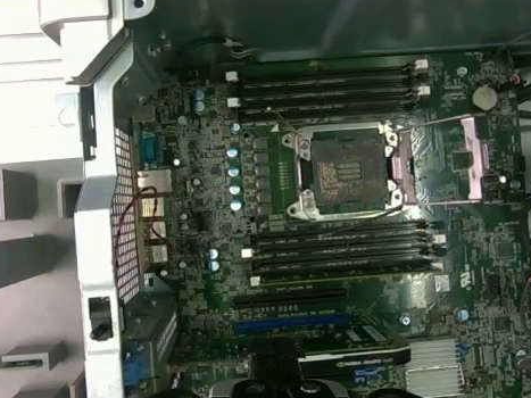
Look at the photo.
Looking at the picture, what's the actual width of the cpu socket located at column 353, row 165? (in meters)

0.091 meters

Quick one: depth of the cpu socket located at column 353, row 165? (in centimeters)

35.8 centimeters

